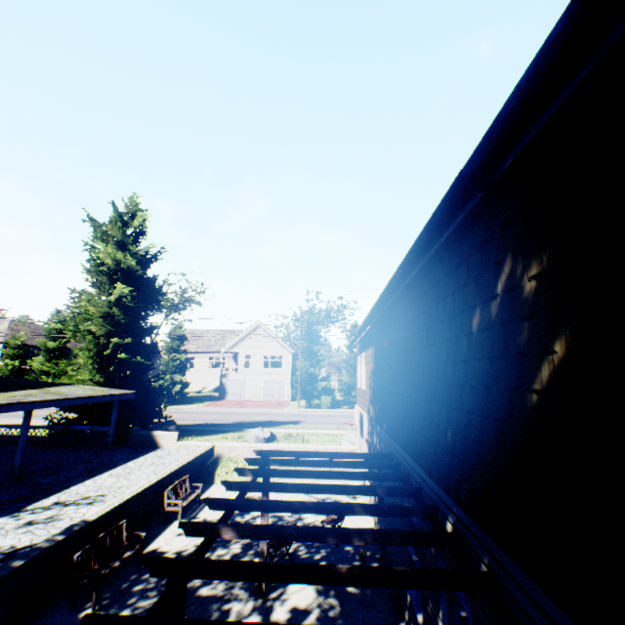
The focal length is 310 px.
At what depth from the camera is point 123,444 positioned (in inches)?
707

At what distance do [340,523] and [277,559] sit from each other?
235cm

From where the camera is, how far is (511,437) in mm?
2752

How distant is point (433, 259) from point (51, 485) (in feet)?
48.6

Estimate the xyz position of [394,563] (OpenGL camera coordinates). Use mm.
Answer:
(1967, -6067, -7539)

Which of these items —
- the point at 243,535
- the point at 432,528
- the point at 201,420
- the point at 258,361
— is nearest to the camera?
the point at 243,535

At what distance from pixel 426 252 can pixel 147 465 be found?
49.8ft

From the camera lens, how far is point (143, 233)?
19.9m

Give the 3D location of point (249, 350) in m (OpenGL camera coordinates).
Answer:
(-9.12, -5.44, -45.25)

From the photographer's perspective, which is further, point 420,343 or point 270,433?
point 270,433

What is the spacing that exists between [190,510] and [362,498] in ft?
22.5

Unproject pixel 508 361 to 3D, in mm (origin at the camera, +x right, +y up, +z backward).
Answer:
(1756, -442, -2803)

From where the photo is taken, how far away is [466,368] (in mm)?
3652

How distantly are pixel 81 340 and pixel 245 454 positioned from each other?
11.7 meters

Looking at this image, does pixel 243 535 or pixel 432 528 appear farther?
pixel 432 528

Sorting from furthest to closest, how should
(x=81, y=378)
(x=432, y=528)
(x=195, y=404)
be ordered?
1. (x=195, y=404)
2. (x=81, y=378)
3. (x=432, y=528)

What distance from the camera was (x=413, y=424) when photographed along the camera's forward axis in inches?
232

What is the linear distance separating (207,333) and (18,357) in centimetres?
2499

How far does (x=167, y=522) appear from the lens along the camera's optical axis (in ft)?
35.3

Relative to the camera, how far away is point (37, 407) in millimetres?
12016

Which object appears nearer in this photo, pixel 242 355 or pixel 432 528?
pixel 432 528

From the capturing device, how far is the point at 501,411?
2.91 m

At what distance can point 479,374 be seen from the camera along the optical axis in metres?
3.34
